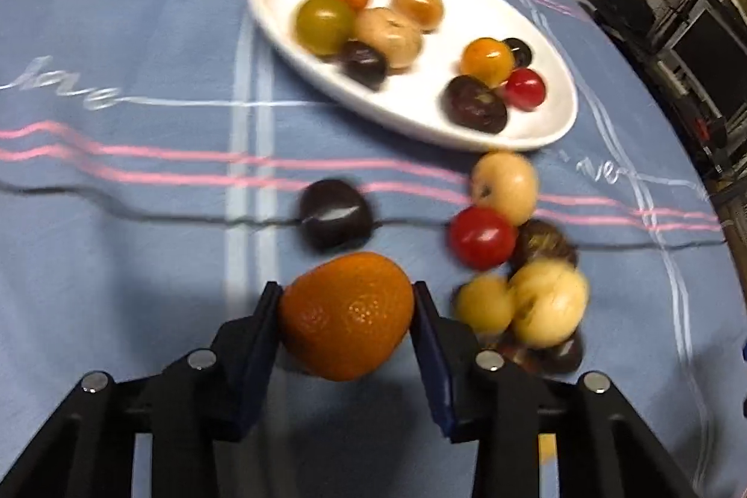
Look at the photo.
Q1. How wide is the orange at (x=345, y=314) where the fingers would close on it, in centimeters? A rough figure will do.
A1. 4

